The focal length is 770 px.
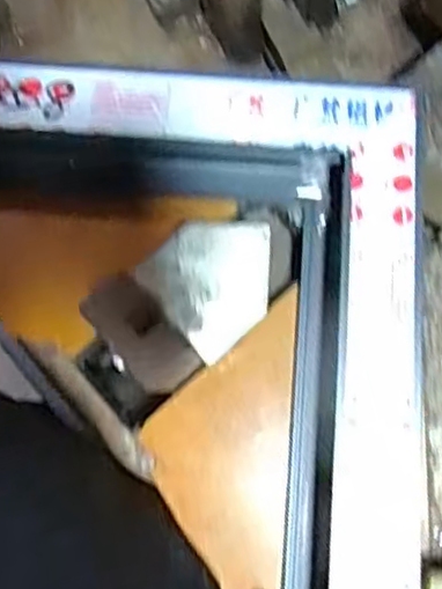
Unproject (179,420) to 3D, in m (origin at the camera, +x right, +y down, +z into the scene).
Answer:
(-0.025, 0.079, 0.522)

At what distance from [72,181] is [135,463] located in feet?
0.629

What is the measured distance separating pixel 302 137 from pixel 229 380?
17.1cm

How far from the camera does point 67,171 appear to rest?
53.3cm

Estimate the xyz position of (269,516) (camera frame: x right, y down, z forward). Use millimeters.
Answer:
(31, 135, 505)

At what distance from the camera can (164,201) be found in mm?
533

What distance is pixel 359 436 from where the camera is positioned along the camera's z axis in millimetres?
440

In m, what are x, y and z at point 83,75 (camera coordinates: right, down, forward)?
(-0.086, -0.137, 0.474)

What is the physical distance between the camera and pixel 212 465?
0.515m

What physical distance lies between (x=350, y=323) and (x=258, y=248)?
71mm

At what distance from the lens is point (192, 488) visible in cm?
51.2

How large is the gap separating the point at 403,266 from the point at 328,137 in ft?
0.298

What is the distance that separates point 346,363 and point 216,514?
0.448 feet

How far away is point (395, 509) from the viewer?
43.6 centimetres

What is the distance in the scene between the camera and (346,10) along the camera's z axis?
1.756 ft

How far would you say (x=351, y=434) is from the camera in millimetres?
441

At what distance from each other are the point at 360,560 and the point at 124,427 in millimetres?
167

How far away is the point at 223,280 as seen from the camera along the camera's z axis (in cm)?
46.2
